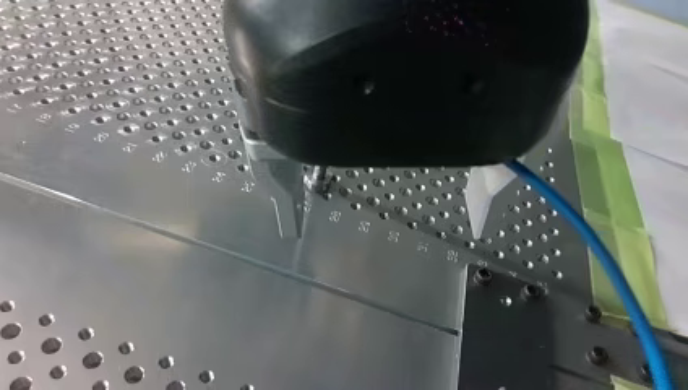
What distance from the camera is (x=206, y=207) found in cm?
30.1

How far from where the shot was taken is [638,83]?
57.5cm

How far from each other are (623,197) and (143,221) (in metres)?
0.362

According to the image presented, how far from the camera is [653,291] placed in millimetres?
335

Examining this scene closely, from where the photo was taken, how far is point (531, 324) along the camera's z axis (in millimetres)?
289

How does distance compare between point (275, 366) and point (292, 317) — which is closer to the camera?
point (275, 366)

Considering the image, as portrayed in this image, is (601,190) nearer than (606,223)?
No

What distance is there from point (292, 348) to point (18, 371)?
0.121m

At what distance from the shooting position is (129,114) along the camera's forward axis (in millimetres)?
342

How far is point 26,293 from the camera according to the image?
23.9 cm

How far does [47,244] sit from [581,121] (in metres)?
0.449

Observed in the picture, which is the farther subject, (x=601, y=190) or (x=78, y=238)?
(x=601, y=190)

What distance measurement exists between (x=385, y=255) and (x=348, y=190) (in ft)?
0.192

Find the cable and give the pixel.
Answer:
[606, 264]

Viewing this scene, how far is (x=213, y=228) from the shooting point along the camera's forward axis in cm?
29.1

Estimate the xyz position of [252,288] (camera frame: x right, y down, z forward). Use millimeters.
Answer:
(-53, 43, 269)

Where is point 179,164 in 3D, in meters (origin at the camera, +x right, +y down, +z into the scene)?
(-0.110, -0.029, 0.320)

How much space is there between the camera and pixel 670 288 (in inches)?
13.43
